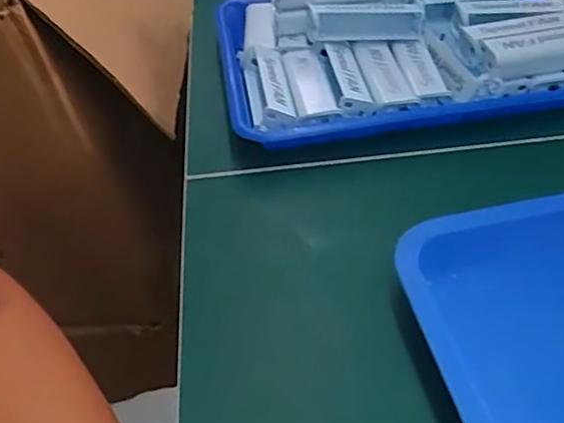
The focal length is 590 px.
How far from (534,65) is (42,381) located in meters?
0.427

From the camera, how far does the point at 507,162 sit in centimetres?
47.6

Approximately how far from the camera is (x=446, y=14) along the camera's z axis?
1.836 ft

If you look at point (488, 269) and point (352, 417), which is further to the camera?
point (488, 269)

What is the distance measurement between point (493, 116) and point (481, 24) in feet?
0.294

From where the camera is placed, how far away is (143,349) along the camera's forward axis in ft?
2.501

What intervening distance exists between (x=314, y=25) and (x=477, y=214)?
9.72 inches

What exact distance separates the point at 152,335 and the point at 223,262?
0.395 meters

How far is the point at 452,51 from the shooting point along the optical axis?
0.521 meters

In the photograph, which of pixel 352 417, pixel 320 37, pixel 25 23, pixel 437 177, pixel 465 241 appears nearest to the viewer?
pixel 352 417

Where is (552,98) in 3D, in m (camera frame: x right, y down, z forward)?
(0.226, -0.094, 0.485)

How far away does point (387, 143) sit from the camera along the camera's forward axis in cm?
47.2

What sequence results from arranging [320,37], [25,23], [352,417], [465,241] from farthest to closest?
1. [320,37]
2. [25,23]
3. [465,241]
4. [352,417]

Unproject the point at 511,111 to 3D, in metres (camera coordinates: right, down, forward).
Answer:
(0.192, -0.083, 0.487)

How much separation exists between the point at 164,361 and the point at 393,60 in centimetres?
47.8

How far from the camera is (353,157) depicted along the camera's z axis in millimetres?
469

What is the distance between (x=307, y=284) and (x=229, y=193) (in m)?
0.104

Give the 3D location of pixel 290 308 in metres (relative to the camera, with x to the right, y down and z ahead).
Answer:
(0.005, 0.061, 0.373)

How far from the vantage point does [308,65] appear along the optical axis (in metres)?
0.533

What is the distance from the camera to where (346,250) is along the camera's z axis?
40.6 centimetres

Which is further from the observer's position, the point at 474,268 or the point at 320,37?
the point at 320,37

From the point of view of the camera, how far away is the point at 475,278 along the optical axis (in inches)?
14.72

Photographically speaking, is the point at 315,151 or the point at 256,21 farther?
the point at 256,21
